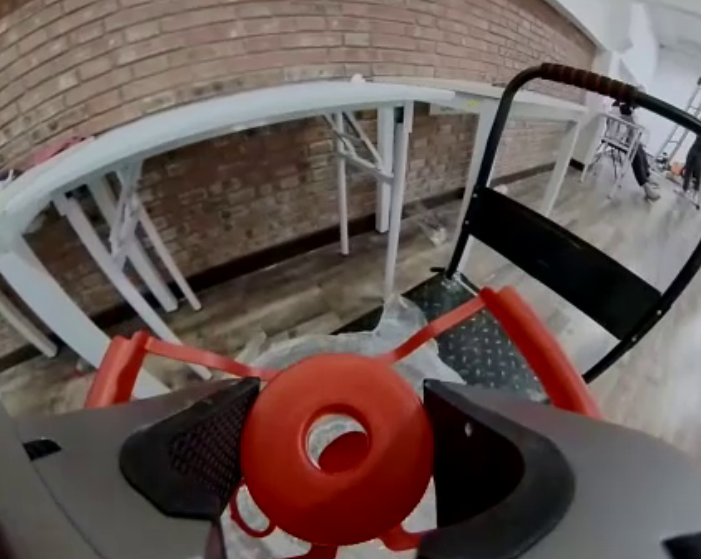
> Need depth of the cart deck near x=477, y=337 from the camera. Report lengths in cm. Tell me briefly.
The range from the camera to the cart deck near x=477, y=337 is 66.2 centimetres.
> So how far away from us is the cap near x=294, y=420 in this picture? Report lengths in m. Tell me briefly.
In this image, the depth of the cap near x=294, y=420 is roughly 0.072 metres.
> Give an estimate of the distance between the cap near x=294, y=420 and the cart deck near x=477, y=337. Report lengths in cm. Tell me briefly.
The cap near x=294, y=420 and the cart deck near x=477, y=337 are 71.0 centimetres apart.
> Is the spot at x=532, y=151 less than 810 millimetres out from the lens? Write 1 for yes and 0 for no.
0
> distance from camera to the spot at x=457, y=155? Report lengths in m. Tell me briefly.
Measured from the camera, the spot at x=457, y=155 is 1.318 metres away.
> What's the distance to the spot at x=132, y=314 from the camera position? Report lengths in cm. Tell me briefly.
Along the camera's viewing axis, the spot at x=132, y=314 is 91.4 centimetres out.
